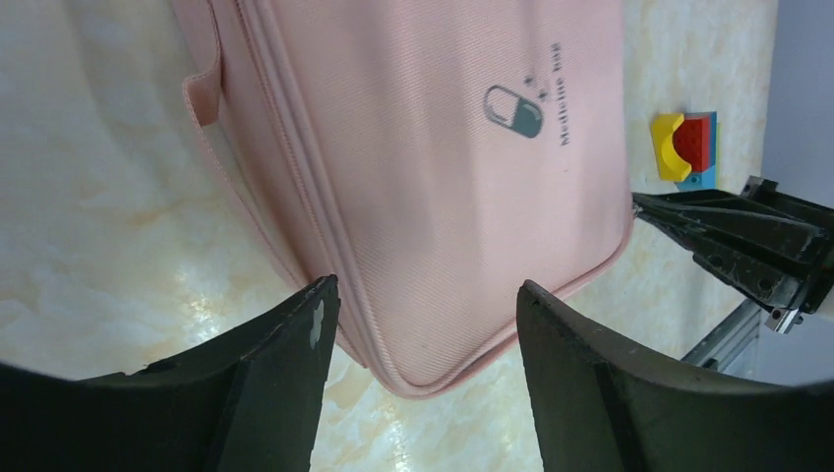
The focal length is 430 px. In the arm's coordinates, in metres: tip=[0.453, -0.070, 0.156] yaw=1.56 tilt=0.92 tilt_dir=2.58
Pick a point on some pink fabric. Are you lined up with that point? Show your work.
Pink fabric: pixel (421, 115)
Spot straight below the gripper: (374, 273)
Offset right in the image ≈ 0.018 m
Offset up in the image ≈ 0.065 m
Image right, in the arm's axes = (cos(yaw), sin(yaw)) = (cos(1.56), sin(1.56)) = (0.011, 1.000)
Image up, in the arm's axes = (-sin(yaw), cos(yaw)) = (-1.000, 0.011)
Move = offset right * image right + offset up * image up = 0.018 * (0.011, 1.000) + 0.065 * (-1.000, 0.011) = (-0.065, 0.019) m
Goal = tip + move = (0.453, -0.070) + (-0.065, 0.019) = (0.388, -0.051) m
Distance to move = sqrt((-0.065)^2 + 0.019^2) = 0.068 m
Lined up (within 0.02 m)? 0.068 >= 0.02, so no
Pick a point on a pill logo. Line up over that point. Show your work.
Pill logo: pixel (510, 110)
Spot straight below the gripper: (374, 273)
Offset right in the image ≈ 0.070 m
Offset up in the image ≈ 0.072 m
Image right, in the arm's axes = (cos(yaw), sin(yaw)) = (cos(1.56), sin(1.56)) = (0.011, 1.000)
Image up, in the arm's axes = (-sin(yaw), cos(yaw)) = (-1.000, 0.011)
Move = offset right * image right + offset up * image up = 0.070 * (0.011, 1.000) + 0.072 * (-1.000, 0.011) = (-0.071, 0.071) m
Goal = tip + move = (0.453, -0.070) + (-0.071, 0.071) = (0.382, 0.001) m
Distance to move = sqrt((-0.071)^2 + 0.071^2) = 0.100 m
Already lined up (within 0.02 m)? 0.100 >= 0.02, so no
